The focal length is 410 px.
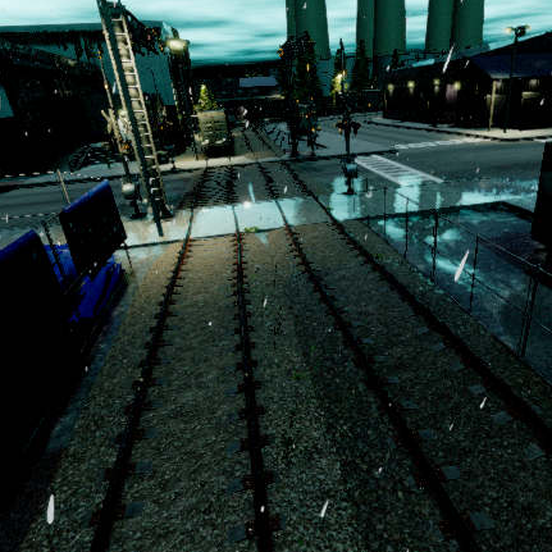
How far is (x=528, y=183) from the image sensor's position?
22357 mm

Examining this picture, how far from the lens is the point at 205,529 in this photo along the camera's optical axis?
217 inches

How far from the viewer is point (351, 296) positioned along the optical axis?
444 inches

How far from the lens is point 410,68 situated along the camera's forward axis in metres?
64.2

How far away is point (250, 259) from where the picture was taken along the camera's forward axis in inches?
587

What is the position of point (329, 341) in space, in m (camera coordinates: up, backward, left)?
(-1.52, -9.35, -1.28)

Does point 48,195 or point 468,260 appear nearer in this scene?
point 468,260

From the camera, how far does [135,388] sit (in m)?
8.60

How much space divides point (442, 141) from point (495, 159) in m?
13.5

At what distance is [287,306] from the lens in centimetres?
1141

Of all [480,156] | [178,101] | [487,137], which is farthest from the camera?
[178,101]

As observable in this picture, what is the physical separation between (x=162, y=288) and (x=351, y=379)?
7429 mm

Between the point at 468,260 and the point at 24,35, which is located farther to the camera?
the point at 24,35

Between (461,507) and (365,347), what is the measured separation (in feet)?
13.4

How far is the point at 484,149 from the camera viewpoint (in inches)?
1399

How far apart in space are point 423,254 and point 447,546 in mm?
10590

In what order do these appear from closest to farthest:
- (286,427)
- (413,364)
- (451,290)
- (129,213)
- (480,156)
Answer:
(286,427) < (413,364) < (451,290) < (129,213) < (480,156)

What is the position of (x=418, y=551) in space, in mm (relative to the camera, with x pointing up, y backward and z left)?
(-3425, -4757, -1769)

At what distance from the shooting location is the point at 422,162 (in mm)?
32063

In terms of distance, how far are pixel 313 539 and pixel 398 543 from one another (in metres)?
1.10

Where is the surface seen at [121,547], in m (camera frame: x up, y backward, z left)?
(-3.54, -5.47, 1.98)

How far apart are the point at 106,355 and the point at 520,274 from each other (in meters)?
12.2

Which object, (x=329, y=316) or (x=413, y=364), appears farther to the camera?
(x=329, y=316)
